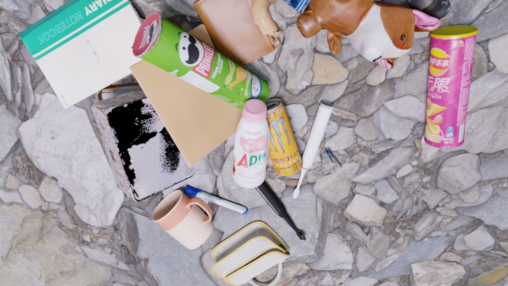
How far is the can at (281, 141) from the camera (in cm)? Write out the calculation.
Edge pixels: (268, 99), (291, 175)
True size parallel to the image plane ~ 15.2 cm
Size in the image = sqrt((291 - 268)**2 + (175 - 99)**2) = 79 px
Focal length ~ 360 px
Distance = focal length * true size / size in the image = 360 * 15.2 / 79 = 69.3 cm
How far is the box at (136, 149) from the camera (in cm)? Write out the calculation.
Edge pixels: (101, 89), (165, 189)
True size parallel to the image plane ~ 22.1 cm
Size in the image = sqrt((165 - 101)**2 + (189 - 89)**2) = 119 px
Distance = focal length * true size / size in the image = 360 * 22.1 / 119 = 66.9 cm
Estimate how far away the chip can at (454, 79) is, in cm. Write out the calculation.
Edge pixels: (454, 25), (447, 148)
True size parallel to the image plane ~ 22.1 cm
Size in the image = sqrt((454 - 447)**2 + (148 - 25)**2) = 123 px
Distance = focal length * true size / size in the image = 360 * 22.1 / 123 = 64.7 cm
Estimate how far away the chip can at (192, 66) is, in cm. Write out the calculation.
Edge pixels: (141, 23), (264, 102)
True size parallel to the image plane ~ 23.7 cm
Size in the image = sqrt((264 - 141)**2 + (102 - 23)**2) = 146 px
Distance = focal length * true size / size in the image = 360 * 23.7 / 146 = 58.4 cm
